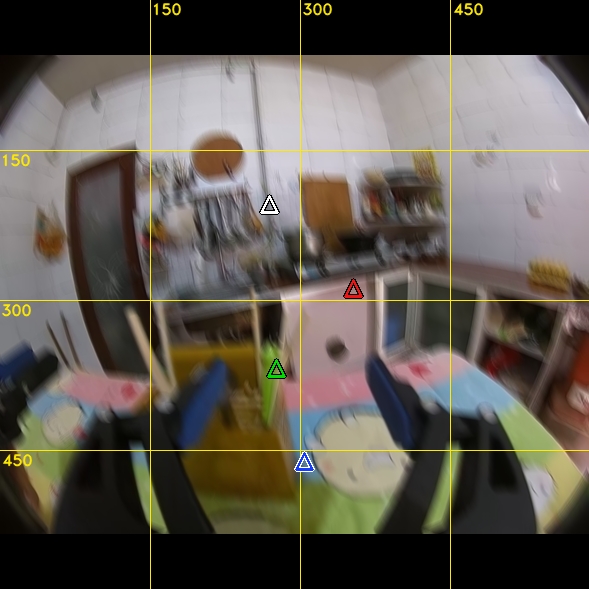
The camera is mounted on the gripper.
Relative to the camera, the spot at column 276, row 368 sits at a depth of 20.6 cm.
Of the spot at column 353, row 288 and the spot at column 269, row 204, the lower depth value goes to the spot at column 353, row 288.
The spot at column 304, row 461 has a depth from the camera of 22.7 cm.
